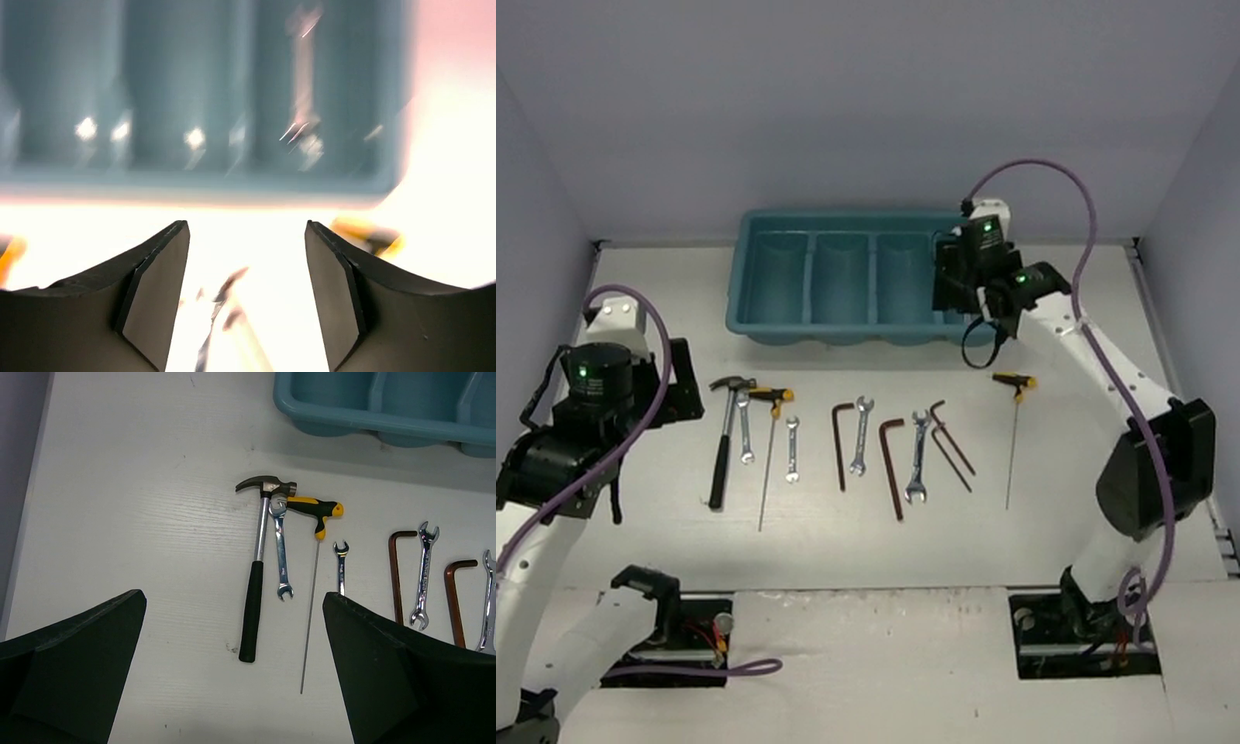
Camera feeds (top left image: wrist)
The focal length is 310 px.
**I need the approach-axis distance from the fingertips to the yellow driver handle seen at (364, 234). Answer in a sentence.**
That'd be 10 centimeters.

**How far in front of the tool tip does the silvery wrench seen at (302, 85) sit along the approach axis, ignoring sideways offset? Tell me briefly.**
22 centimeters or so.

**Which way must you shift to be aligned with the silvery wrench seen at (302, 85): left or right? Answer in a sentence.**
I'd say right.

